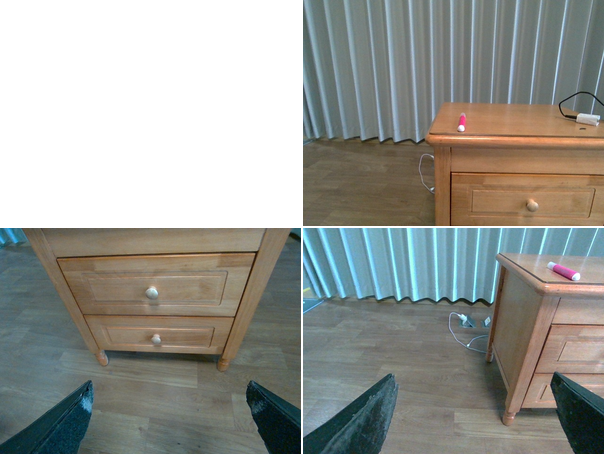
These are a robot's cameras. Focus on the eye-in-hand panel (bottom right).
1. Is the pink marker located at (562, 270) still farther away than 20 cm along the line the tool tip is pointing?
yes
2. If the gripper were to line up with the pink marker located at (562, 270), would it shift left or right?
right
